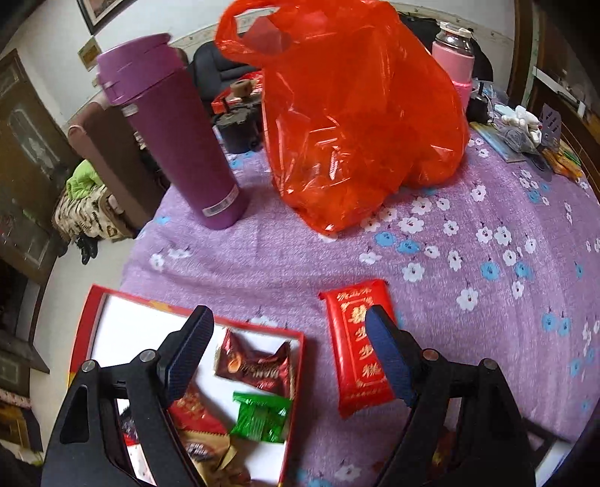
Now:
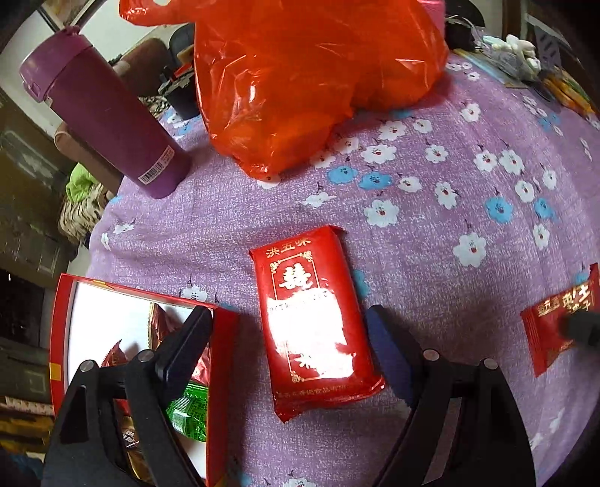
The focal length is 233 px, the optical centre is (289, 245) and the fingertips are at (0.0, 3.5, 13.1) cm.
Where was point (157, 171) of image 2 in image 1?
[222, 206]
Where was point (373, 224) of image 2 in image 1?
[406, 280]
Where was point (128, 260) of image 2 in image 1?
[187, 285]
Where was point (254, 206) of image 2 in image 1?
[316, 255]
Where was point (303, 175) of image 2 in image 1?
[356, 235]
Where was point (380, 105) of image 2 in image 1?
[414, 183]
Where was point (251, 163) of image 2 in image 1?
[319, 220]
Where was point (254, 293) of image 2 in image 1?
[321, 324]
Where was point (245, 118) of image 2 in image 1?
[326, 185]
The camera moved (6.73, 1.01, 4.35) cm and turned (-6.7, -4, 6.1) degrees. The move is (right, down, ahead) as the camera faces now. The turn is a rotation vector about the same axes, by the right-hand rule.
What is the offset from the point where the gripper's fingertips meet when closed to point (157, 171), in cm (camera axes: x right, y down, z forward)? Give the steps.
In image 1: (222, 206)
Lens distortion: too large to triangulate
Estimated depth ≈ 18.8 cm
Right of the camera ≈ -12.6 cm
Down from the camera ≈ -7.1 cm
Offset = (right, down, depth) - fingertips = (-12.6, -7.1, 18.8) - (0.0, 3.5, 13.1) = (-12.6, -10.6, 5.7) cm
Would the fingertips close on that exact spot? no
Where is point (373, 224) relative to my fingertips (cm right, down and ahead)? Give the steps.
In image 1: (406, 280)
Lens distortion: too large to triangulate
Estimated depth ≈ 13.6 cm
Right of the camera ≈ 5.2 cm
Down from the camera ≈ -1.3 cm
Offset = (right, down, depth) - fingertips = (5.2, -1.3, 13.6) - (0.0, 3.5, 13.1) = (5.2, -4.8, 0.5) cm
Would the fingertips close on that exact spot? no
